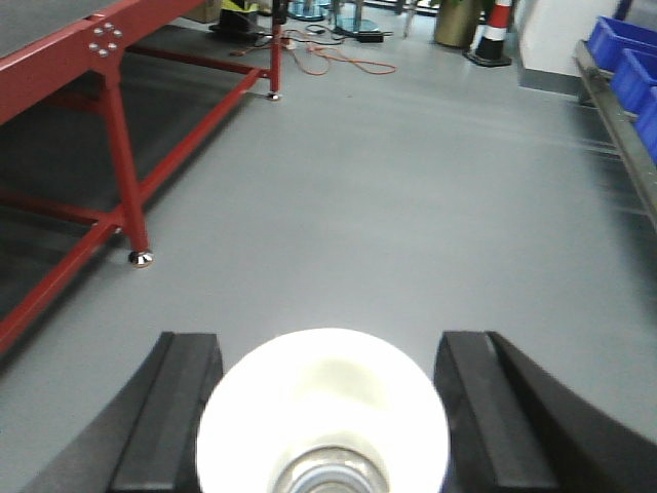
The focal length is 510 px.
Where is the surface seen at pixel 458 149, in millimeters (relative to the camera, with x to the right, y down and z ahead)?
(614, -377, 2403)

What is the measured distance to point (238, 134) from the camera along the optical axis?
2.349 metres

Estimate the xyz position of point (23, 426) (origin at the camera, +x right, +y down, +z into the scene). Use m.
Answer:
(-0.729, 0.473, 1.220)

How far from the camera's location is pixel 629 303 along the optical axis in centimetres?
169.5

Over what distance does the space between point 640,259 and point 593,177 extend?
54.2 centimetres

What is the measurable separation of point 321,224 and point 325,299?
374mm

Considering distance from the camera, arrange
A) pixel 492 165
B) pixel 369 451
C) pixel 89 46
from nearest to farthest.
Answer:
pixel 369 451
pixel 89 46
pixel 492 165

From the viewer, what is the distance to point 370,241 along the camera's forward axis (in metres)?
1.863

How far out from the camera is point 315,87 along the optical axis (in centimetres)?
278.2

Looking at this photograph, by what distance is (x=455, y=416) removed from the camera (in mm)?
116

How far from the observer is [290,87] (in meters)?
2.755

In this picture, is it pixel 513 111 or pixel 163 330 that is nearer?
pixel 163 330

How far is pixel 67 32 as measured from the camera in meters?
1.147

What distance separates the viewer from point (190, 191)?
1.995m

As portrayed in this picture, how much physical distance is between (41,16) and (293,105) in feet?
5.220

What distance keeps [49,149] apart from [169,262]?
859mm

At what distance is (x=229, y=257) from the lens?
5.684 feet

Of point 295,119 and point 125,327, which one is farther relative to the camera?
point 295,119

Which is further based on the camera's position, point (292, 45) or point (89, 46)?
point (292, 45)

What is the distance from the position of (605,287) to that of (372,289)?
802 mm

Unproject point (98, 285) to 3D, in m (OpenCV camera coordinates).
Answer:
(-0.718, 0.175, 1.593)

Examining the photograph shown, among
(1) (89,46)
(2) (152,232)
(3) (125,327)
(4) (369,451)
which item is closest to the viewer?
(4) (369,451)

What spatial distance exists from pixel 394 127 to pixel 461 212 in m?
0.672
